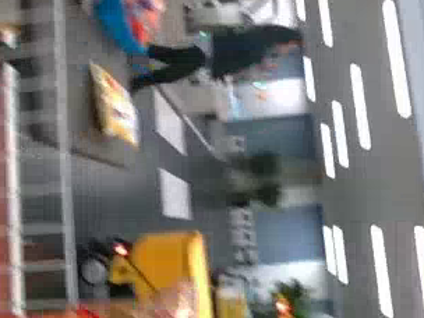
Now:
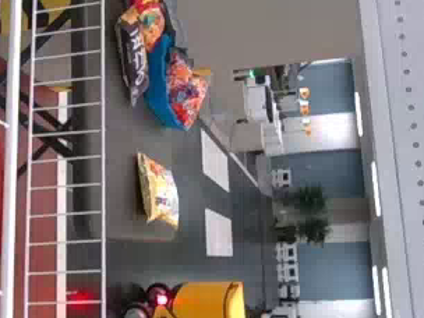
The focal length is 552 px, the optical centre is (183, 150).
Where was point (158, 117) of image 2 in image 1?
[112, 34]
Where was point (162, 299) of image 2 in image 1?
[121, 250]
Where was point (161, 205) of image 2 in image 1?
[117, 119]
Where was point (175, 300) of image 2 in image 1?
[134, 252]
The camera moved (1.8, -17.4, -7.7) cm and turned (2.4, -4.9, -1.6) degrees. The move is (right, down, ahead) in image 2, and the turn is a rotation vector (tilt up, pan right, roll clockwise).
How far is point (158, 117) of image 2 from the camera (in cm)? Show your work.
Same point in image 1: (112, 34)
Lens distortion: small
Without the rotation = (112, 34) rotated by (-2.4, 4.9, 1.6) degrees = (163, 57)
Disparity in y = 57 - 117 = -60 px
Pixels from centre = 57 - 150 = -93 px
Depth = (focal length * move down - pixels from centre * move ahead) / disparity = (552 * (-17.4) - (-93) * (-7.7)) / (-60) = (-9604.8 - 716.1) / (-60) = -10320.9 / (-60) = 172.0 cm
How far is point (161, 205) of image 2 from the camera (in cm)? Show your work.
Same point in image 1: (117, 119)
Lens distortion: small
Without the rotation = (117, 119) rotated by (-2.4, 4.9, 1.6) degrees = (165, 141)
Disparity in y = 141 - 205 = -64 px
Pixels from centre = 141 - 150 = -9 px
Depth = (focal length * move down - pixels from centre * move ahead) / disparity = (552 * (-17.4) - (-9) * (-7.7)) / (-64) = (-9604.8 - 69.3) / (-64) = -9674.1 / (-64) = 151.2 cm
